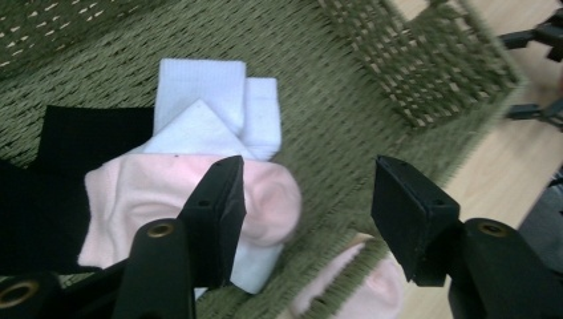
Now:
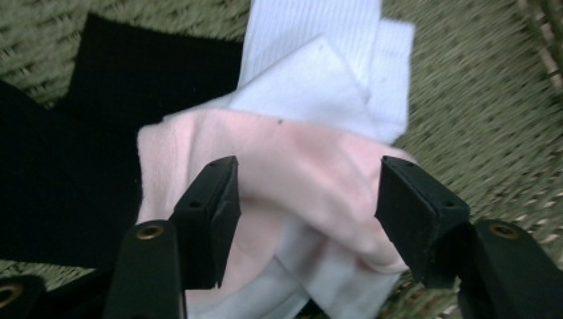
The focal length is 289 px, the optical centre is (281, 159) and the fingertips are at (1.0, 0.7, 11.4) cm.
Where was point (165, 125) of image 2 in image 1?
[102, 168]
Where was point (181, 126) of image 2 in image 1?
[111, 168]
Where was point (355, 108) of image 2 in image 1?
[228, 140]
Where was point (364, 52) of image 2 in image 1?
[237, 102]
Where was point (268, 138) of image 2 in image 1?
[170, 167]
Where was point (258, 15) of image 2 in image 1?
[163, 89]
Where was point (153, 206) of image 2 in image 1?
[97, 220]
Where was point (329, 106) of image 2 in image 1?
[209, 142]
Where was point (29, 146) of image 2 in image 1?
[12, 195]
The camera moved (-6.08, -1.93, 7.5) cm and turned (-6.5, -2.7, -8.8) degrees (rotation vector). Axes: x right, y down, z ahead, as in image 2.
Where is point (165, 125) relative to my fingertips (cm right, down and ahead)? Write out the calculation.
Match in image 1: (102, 168)
Lens distortion: small
With the camera's turn undone = (102, 168) rotated by (6.5, 2.7, 8.8) degrees = (122, 109)
Parallax in x = 122 − 165 = -43 px
Pixels from centre = 122 − 281 = -159 px
Depth = (focal length × move right − pixels from centre × move ahead) / parallax = (289 × (-6.08) − (-159) × 7.5) / (-43) = (-1757.12 − (-1192.5)) / (-43) = -564.62 / (-43) = 13.1 cm
Right of the camera = (x − centre x) × depth / focal length = (165 − 281) × 13.1 / 289 = -5.3 cm
Down from the camera = (y − centre y) × depth / focal length = (125 − 159) × 13.1 / 289 = -1.5 cm
From the fingertips = (right, down, depth) − fingertips = (-5.3, -1.5, 13.1) − (1.0, 0.7, 11.4) = (-6.3, -2.2, 1.7) cm
Is that point where the fingertips would close? no
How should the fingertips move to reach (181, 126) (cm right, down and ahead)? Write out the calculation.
Match in image 1: (111, 168)
Lens distortion: small
With the camera's turn undone = (111, 168) rotated by (6.5, 2.7, 8.8) degrees = (131, 111)
Parallax in x = 131 − 181 = -50 px
Pixels from centre = 131 − 281 = -150 px
Depth = (focal length × move right − pixels from centre × move ahead) / parallax = (289 × (-6.08) − (-150) × 7.5) / (-50) = (-1757.12 − (-1125)) / (-50) = -632.12 / (-50) = 12.6 cm
Right of the camera = (x − centre x) × depth / focal length = (181 − 281) × 12.6 / 289 = -4.4 cm
Down from the camera = (y − centre y) × depth / focal length = (126 − 159) × 12.6 / 289 = -1.4 cm
From the fingertips = (right, down, depth) − fingertips = (-4.4, -1.4, 12.6) − (1.0, 0.7, 11.4) = (-5.4, -2.1, 1.2) cm
Is that point where the fingertips would close? no
